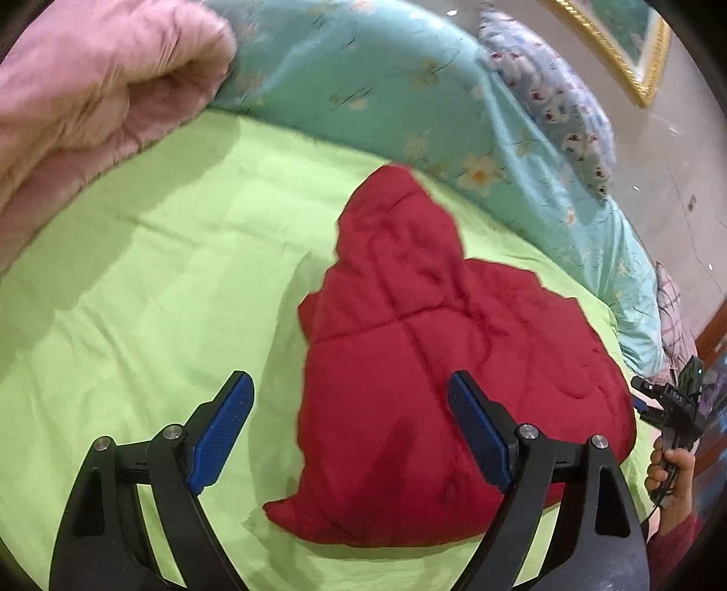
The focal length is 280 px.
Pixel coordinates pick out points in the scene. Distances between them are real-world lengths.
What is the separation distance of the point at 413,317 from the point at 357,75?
0.452m

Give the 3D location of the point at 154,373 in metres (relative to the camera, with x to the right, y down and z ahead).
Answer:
(-0.147, 0.057, 0.168)

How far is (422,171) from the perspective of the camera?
0.517 meters

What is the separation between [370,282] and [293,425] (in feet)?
0.393

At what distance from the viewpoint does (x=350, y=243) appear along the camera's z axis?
21.6 cm

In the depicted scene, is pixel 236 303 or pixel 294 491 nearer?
pixel 294 491

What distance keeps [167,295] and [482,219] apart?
23.66 inches

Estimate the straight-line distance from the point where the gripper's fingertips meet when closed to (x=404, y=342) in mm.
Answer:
57

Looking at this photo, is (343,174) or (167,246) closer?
(167,246)

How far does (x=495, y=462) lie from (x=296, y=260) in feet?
0.912

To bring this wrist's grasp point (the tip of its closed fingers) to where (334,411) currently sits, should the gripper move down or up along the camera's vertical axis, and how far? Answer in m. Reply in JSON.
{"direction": "down", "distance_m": 0.026}

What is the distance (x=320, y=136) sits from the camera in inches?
18.79

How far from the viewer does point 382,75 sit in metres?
0.380

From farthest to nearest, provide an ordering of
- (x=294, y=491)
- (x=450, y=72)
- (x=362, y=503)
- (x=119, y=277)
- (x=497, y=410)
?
(x=450, y=72) > (x=119, y=277) > (x=294, y=491) > (x=362, y=503) > (x=497, y=410)

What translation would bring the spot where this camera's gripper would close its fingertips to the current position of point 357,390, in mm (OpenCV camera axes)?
(5, 17, 20)

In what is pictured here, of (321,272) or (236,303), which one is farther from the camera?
(321,272)

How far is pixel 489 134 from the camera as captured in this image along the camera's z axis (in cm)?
43.3

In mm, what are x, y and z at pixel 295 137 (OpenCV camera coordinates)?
(-101, -299, 456)

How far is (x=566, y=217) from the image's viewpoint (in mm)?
548

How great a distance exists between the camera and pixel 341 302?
0.187 m

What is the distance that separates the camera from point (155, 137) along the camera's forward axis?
1.078 feet

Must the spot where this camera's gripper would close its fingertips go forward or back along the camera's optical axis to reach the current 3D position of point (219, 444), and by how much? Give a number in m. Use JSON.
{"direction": "back", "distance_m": 0.057}

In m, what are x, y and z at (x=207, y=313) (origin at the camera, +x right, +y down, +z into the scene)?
(-0.123, 0.014, 0.220)

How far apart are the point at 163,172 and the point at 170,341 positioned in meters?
0.279

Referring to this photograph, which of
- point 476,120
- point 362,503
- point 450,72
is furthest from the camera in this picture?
point 476,120

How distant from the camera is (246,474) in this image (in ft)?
0.500

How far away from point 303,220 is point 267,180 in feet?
0.314
